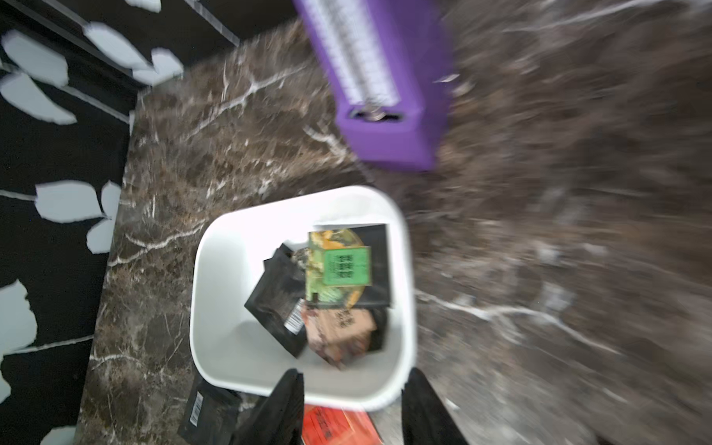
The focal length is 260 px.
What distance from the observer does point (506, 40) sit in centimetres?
26.5

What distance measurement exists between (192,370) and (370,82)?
1.350 ft

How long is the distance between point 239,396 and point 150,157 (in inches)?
17.89

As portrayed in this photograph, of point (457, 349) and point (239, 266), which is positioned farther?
point (239, 266)

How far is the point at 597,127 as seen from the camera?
8.74 inches

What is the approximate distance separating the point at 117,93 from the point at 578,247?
823mm

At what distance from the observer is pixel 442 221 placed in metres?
0.26

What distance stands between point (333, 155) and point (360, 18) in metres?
0.17

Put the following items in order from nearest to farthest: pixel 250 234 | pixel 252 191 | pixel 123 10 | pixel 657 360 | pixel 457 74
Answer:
pixel 657 360 < pixel 457 74 < pixel 250 234 < pixel 252 191 < pixel 123 10

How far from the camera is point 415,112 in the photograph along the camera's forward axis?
0.22 meters

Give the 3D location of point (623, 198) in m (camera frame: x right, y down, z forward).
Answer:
(0.204, -0.017, 0.207)

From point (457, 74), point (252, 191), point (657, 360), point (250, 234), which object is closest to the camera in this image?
point (657, 360)

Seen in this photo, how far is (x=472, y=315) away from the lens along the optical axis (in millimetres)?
233

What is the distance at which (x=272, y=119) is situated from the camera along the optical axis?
1.251 feet

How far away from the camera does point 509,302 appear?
0.22 metres

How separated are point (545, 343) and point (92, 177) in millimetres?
767

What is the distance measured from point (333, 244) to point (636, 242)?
0.24 metres

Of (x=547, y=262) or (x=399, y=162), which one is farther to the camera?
(x=399, y=162)

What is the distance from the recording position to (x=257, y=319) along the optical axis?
0.30 m

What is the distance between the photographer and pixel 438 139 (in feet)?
0.87

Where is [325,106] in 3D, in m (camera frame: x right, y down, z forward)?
(-0.040, -0.141, 0.345)

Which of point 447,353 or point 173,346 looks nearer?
point 447,353

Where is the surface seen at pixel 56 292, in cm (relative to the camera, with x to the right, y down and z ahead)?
(-55.2, 12.0, 46.3)
